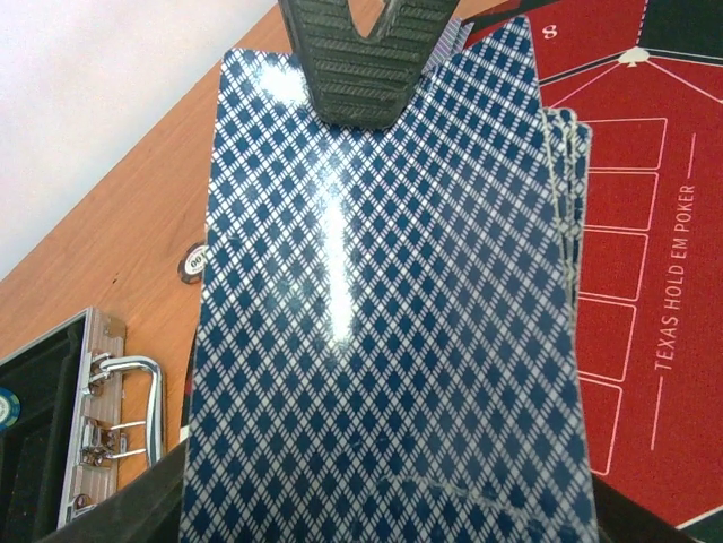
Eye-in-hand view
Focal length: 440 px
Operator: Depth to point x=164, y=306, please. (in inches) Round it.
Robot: 13 in
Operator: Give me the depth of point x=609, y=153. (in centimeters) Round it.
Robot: 23 cm
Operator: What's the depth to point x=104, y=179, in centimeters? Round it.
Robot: 50 cm
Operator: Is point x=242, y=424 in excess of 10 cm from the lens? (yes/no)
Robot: no
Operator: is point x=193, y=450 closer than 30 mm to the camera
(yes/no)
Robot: no
